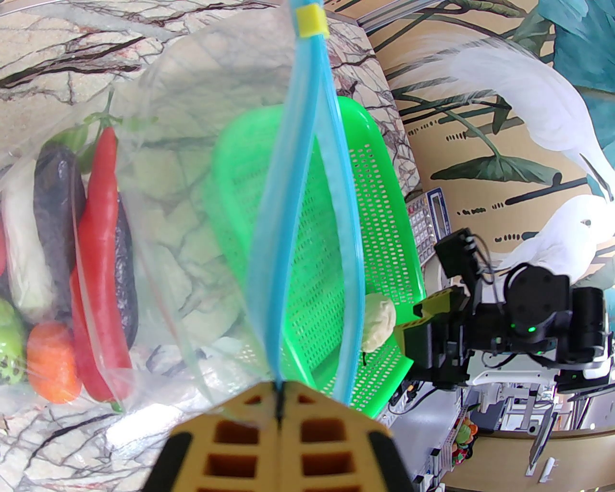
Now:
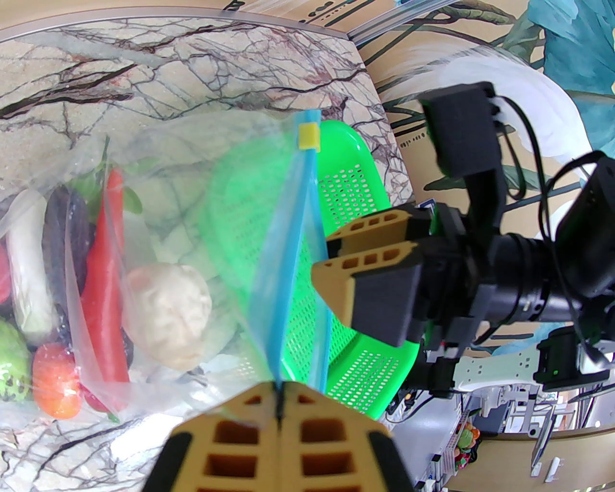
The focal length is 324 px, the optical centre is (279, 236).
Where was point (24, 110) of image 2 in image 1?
[27, 80]
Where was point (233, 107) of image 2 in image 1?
[243, 83]
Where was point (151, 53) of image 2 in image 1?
[160, 27]
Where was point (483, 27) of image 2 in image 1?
[493, 19]
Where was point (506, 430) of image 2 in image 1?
[502, 428]
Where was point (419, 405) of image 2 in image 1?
[421, 398]
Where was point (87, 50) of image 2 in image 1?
[94, 21]
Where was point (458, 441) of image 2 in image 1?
[456, 436]
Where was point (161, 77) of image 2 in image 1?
[170, 50]
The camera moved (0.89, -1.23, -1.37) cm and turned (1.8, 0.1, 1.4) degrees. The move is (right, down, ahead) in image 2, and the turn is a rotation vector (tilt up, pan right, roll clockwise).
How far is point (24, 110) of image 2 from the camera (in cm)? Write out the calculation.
Same point in image 1: (27, 80)
Lens distortion: too large to triangulate
Depth ≈ 21.7 cm
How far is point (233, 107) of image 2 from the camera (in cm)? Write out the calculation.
Same point in image 1: (243, 83)
Lens distortion: too large to triangulate
Depth ≈ 39.7 cm
